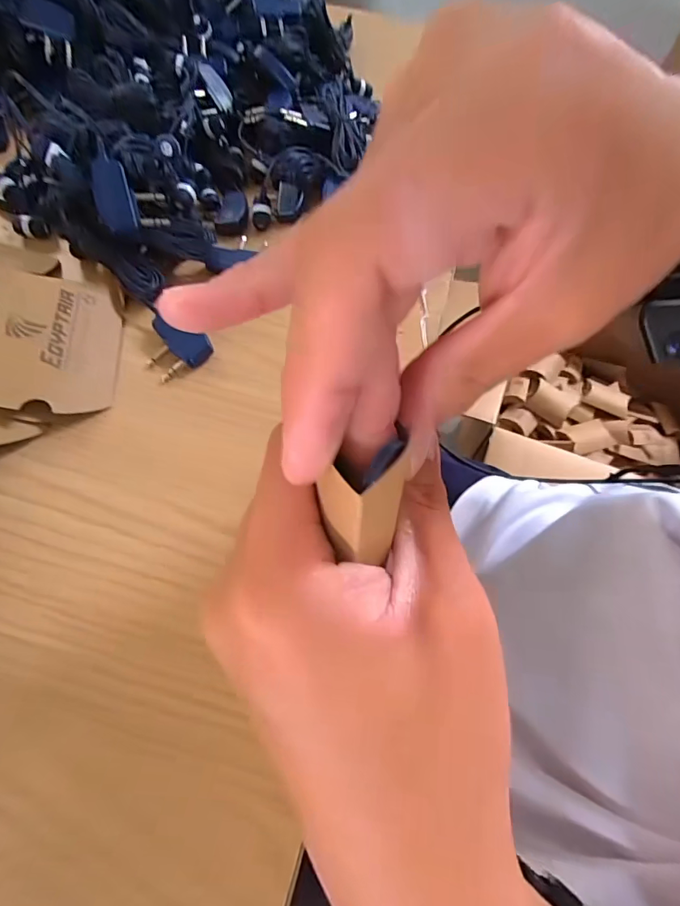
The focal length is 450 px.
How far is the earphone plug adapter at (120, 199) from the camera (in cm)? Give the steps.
Endpoints: (103, 153), (125, 235)
Real size: about 4.4 cm
Size in pixels = sqrt((125 - 103)^2 + (235 - 153)^2) = 85 px
Depth = focal length * real size / size in pixels = 450 * 4.4 / 85 = 23.3 cm
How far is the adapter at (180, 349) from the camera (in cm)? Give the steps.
Endpoints: (162, 319), (163, 383)
Real size: about 3.3 cm
Size in pixels = sqrt((163 - 162)^2 + (383 - 319)^2) = 64 px
Depth = focal length * real size / size in pixels = 450 * 3.3 / 64 = 23.2 cm
